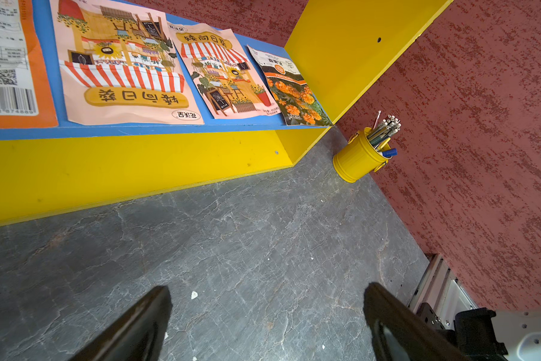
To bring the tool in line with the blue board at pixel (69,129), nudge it left.
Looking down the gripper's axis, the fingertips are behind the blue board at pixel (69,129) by 9.8 centimeters.
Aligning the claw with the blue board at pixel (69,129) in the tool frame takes 15.6 centimeters left and 4.8 centimeters up.
